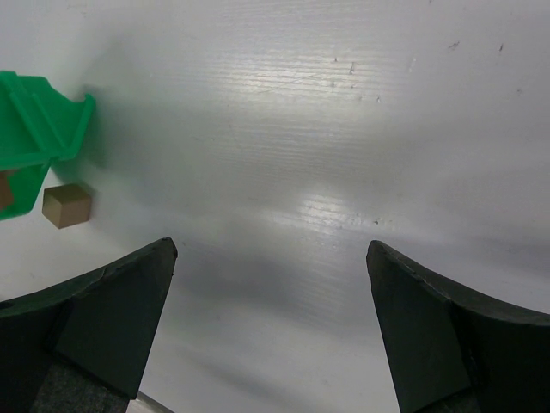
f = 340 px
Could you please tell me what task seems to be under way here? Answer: Possibly putting blocks in a bin
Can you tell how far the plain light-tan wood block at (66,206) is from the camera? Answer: About 12.4 inches
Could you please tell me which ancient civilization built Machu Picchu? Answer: The Inca
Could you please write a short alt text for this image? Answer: An open gripper above a pale surface with a green container and a brown block off to the left.
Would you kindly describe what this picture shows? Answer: Two dark gripper fingers reach over a pale, scuffed surface, with a green plastic container and a small brown block at the left.
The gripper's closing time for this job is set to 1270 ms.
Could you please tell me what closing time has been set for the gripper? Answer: 1270 ms
